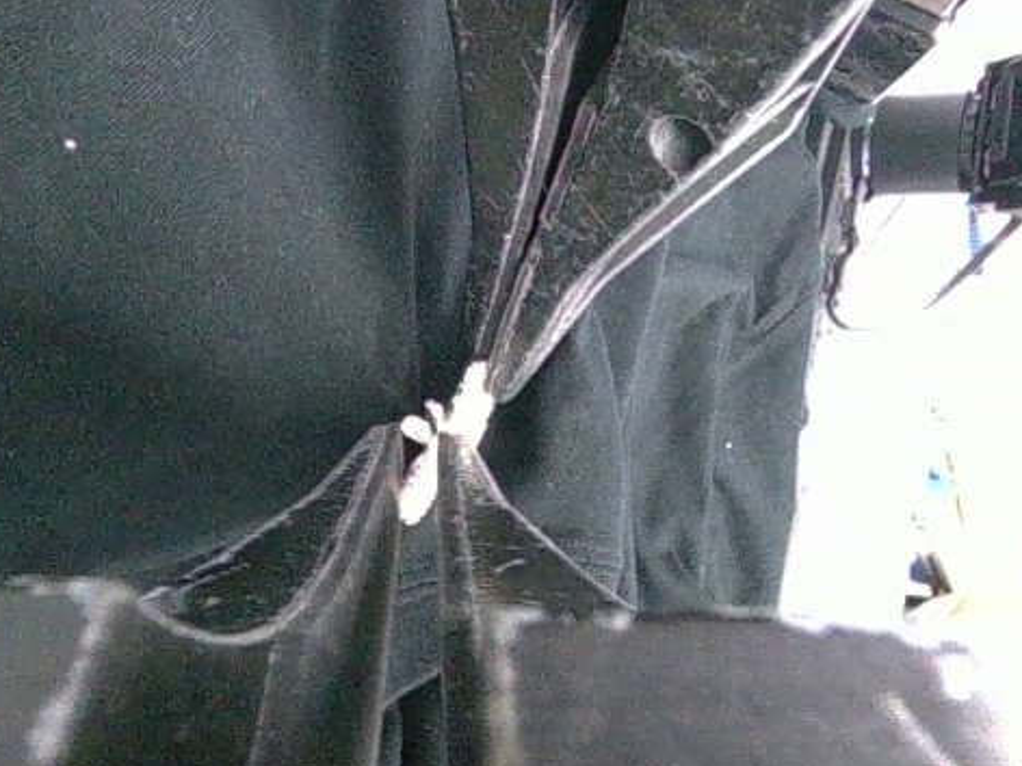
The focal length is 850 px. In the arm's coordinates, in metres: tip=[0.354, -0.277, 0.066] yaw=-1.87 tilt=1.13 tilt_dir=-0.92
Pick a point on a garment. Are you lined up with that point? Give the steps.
Garment: at (139, 107)
Where the gripper would land, going straight down: (322, 434)
Gap right in the picture ≈ -0.039 m
Gap up in the picture ≈ 0.056 m
Picture right, in the arm's axes = (cos(yaw), sin(yaw)) = (cos(-1.87), sin(-1.87)) = (-0.295, -0.956)
Picture up, in the arm's axes = (-sin(yaw), cos(yaw)) = (0.956, -0.295)
Move = gap right × picture right + gap up × picture up = -0.039 × (-0.295, -0.956) + 0.056 × (0.956, -0.295) = (0.065, 0.021) m
Target = tip + move = (0.354, -0.277) + (0.065, 0.021) = (0.419, -0.256) m
Distance to move = √(0.065² + 0.021²) = 0.068 m
Lined up (within 0.02 m)? 0.068 ≥ 0.02, so no
